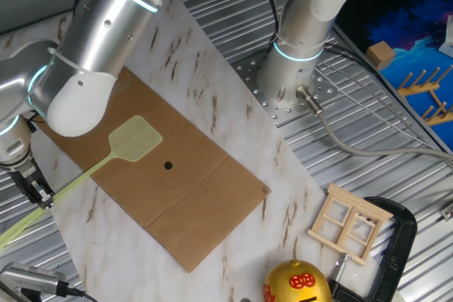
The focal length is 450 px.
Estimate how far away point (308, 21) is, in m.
0.971
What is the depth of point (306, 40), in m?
1.018
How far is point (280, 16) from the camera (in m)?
1.034
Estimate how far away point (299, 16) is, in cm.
97.3
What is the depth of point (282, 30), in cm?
103.6
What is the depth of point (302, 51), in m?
1.051
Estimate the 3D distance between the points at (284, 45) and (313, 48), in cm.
6.7
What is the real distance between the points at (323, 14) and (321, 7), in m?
0.028
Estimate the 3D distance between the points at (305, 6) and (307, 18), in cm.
3.2
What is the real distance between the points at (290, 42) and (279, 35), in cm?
3.4
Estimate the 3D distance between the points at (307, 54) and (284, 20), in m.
0.103
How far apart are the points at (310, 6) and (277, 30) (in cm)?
13.6
